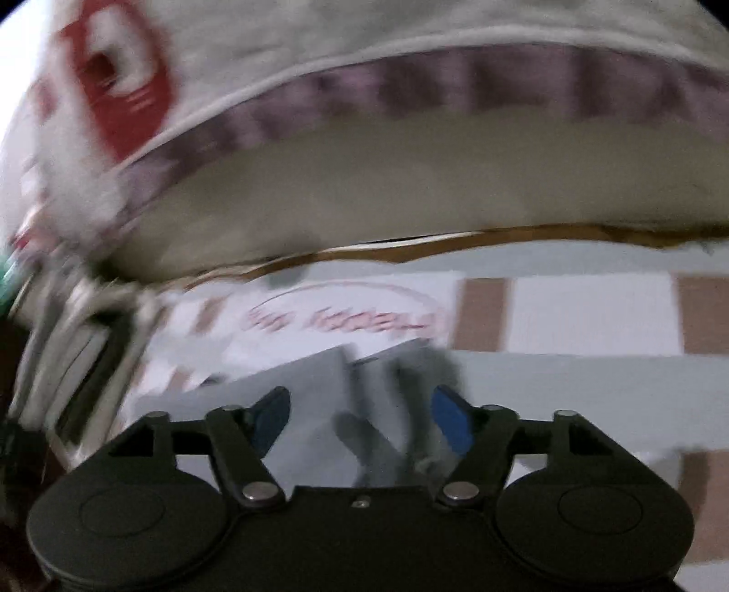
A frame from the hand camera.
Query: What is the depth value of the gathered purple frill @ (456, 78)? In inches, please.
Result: about 5.7 inches
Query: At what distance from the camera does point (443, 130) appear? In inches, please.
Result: about 7.3 inches
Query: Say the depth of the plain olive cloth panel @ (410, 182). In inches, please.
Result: about 9.5 inches
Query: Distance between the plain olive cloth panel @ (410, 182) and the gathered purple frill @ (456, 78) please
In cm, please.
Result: about 10.0 centimeters
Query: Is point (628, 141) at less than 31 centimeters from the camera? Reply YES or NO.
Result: YES
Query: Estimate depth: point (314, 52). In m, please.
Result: about 0.158 meters
